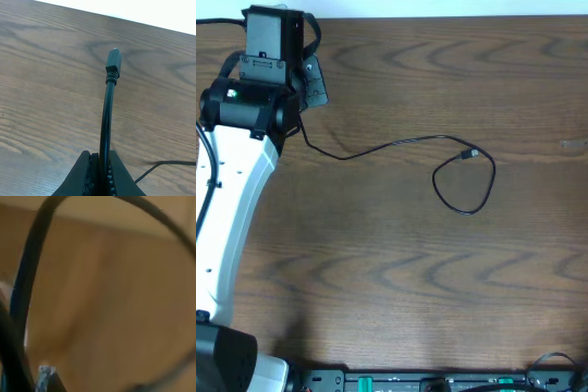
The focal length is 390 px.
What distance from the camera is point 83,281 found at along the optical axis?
43.3 centimetres

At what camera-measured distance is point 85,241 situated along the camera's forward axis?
45.3 centimetres

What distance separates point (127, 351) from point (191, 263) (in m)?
0.114

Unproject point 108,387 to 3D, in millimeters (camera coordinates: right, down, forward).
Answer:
(8, 88, 385)

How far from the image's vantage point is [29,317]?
0.422 metres

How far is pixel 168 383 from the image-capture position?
383 millimetres

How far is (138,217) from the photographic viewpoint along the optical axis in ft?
1.389

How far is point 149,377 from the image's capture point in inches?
15.19

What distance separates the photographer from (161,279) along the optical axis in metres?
0.425

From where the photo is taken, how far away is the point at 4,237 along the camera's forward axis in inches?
18.37

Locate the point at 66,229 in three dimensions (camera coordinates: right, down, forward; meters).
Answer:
(-0.038, -0.076, 0.463)

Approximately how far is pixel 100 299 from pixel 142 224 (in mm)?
91

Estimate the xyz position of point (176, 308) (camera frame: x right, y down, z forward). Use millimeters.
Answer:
(73, 14, 411)

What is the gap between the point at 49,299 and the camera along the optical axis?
428 millimetres
